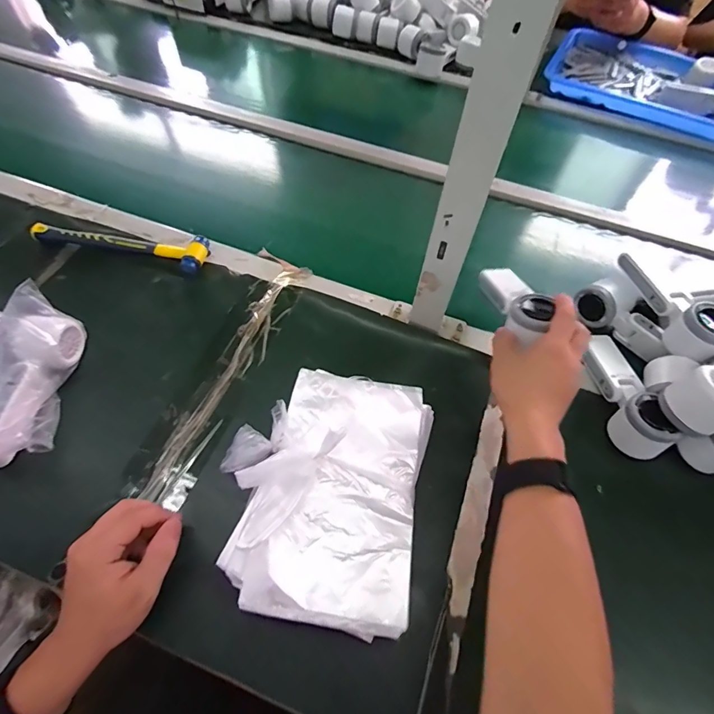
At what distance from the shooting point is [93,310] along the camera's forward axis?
0.537 metres

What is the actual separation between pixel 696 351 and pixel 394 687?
483 mm

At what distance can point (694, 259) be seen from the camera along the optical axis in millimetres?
642

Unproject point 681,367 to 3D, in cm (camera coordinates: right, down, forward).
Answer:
(36.8, 1.2, 47.6)

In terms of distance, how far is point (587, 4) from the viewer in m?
0.896

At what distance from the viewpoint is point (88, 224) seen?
0.632 meters

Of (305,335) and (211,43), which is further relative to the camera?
(211,43)

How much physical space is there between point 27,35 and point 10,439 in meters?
1.600

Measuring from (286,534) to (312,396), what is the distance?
0.132 m

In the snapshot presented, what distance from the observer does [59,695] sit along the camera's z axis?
31.0 cm

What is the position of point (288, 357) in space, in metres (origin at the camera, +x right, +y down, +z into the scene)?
(-0.083, 0.000, 0.513)

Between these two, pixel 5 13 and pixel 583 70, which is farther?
pixel 5 13

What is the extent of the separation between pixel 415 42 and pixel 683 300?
80.5cm

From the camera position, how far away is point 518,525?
0.357 m

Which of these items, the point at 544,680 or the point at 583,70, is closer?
the point at 544,680

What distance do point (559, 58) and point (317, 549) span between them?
114.0cm

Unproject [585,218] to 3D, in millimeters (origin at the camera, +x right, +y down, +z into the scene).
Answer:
(384, -233, 704)

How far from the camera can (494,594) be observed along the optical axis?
1.073 ft

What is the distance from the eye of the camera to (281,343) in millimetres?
522

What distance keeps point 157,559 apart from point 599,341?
549mm

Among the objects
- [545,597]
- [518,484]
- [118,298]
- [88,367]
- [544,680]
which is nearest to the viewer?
[544,680]

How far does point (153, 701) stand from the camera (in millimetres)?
452

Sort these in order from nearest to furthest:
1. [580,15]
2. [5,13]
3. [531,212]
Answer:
[531,212], [580,15], [5,13]
